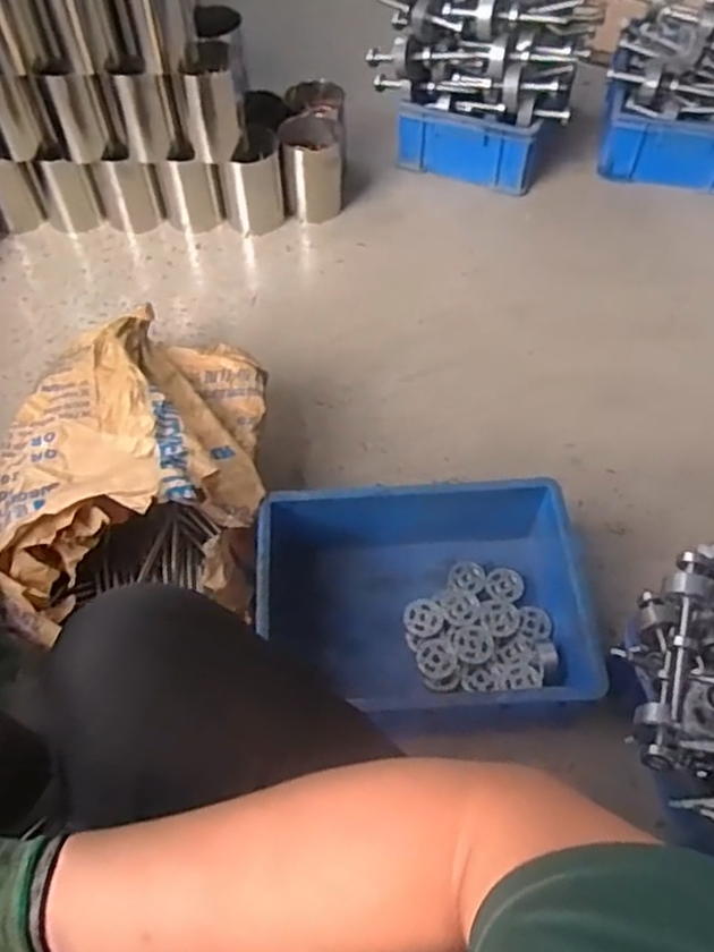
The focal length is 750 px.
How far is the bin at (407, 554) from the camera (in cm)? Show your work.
Edges: (255, 605), (593, 605)
Real span ≈ 44.0 cm
Span in pixels = 593 - 255 = 338 px
Depth = focal length × real span / span in pixels = 750 × 44.0 / 338 = 97.6 cm
